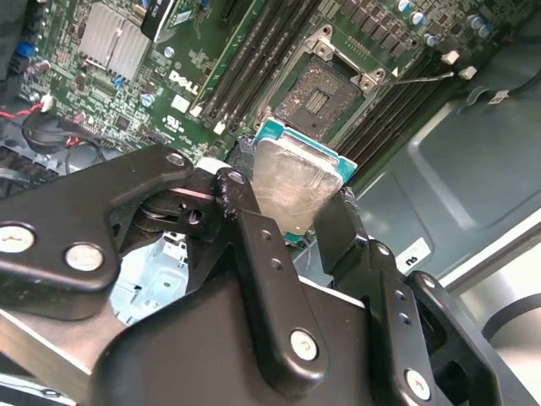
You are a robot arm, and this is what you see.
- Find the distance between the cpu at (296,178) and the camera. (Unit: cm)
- 14.5 centimetres.
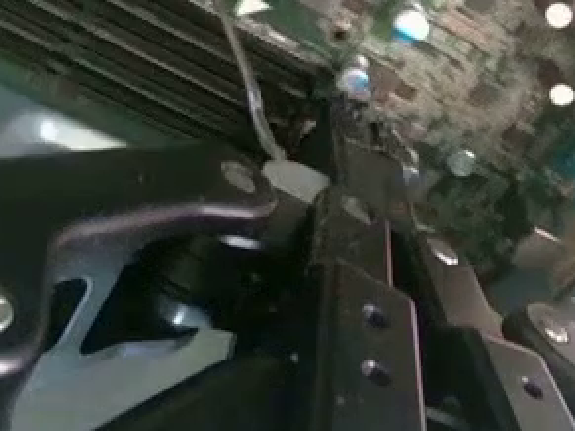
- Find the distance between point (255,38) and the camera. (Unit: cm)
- 20.3 centimetres.
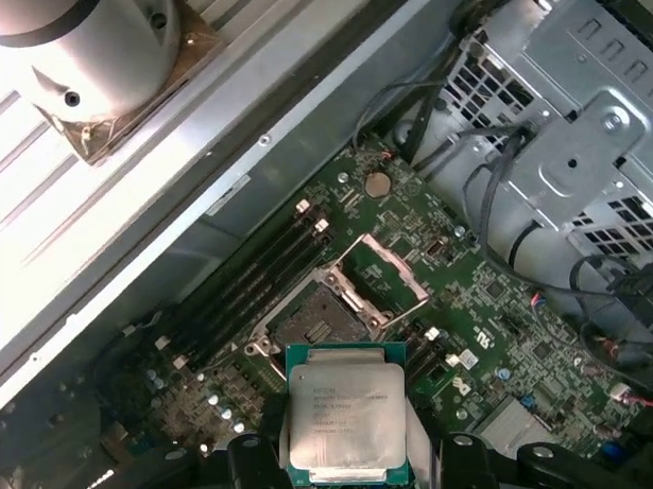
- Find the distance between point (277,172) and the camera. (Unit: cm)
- 26.2 centimetres.
